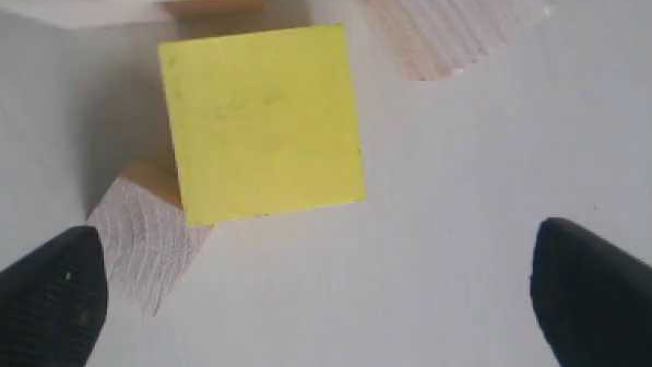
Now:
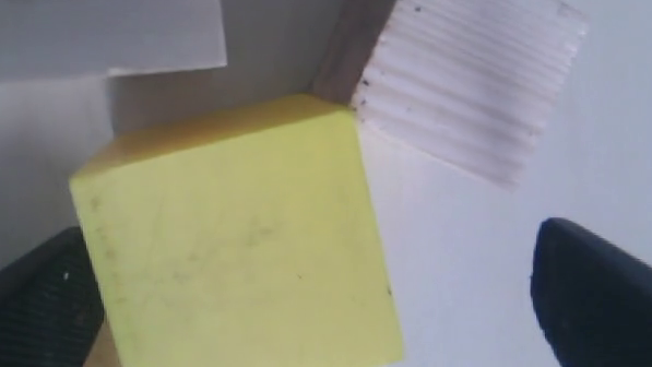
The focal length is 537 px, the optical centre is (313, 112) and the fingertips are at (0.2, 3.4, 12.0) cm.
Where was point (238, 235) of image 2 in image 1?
[259, 96]
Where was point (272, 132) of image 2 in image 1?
[288, 30]
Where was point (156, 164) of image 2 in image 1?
[212, 42]
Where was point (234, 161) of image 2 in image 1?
[261, 47]
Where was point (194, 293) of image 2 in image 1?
[228, 129]
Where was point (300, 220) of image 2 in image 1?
[304, 89]
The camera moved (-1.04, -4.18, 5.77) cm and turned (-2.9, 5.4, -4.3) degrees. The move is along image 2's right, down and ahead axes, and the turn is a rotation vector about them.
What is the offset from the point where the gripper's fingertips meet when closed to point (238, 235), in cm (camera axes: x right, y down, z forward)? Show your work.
In image 1: (259, 96)
Lens distortion: small
With the camera's turn undone = (259, 96) rotated by (2.9, -5.4, 4.3) degrees = (209, 62)
Disparity in y = 62 - 235 = -173 px
Pixels from centre = 62 - 112 = -50 px
Depth = (focal length × move down - pixels from centre × move ahead) / disparity = (537 × (-4.18) - (-50) × 5.77) / (-173) = (-2244.66 - (-288.5)) / (-173) = -1956.16 / (-173) = 11.3 cm
Right of the camera = (x - centre x) × depth / focal length = (238 - 313) × 11.3 / 537 = -1.6 cm
Down from the camera = (y - centre y) × depth / focal length = (235 - 112) × 11.3 / 537 = 2.6 cm
From the fingertips = (right, down, depth) - fingertips = (-1.6, 2.6, 11.3) - (0.2, 3.4, 12.0) = (-1.8, -0.8, -0.7) cm
Between the fingers? yes
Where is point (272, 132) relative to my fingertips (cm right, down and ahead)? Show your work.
In image 1: (288, 30)
Lens distortion: small
With the camera's turn undone = (288, 30) rotated by (2.9, -5.4, 4.3) degrees = (244, -2)
Disparity in y = -2 - 132 = -134 px
Pixels from centre = -2 - 112 = -114 px
Depth = (focal length × move down - pixels from centre × move ahead) / disparity = (537 × (-4.18) - (-114) × 5.77) / (-134) = (-2244.66 - (-657.78)) / (-134) = -1586.88 / (-134) = 11.8 cm
Right of the camera = (x - centre x) × depth / focal length = (272 - 313) × 11.8 / 537 = -0.9 cm
Down from the camera = (y - centre y) × depth / focal length = (132 - 112) × 11.8 / 537 = 0.4 cm
From the fingertips = (right, down, depth) - fingertips = (-0.9, 0.4, 11.8) - (0.2, 3.4, 12.0) = (-1.1, -3.0, -0.2) cm
Between the fingers? no
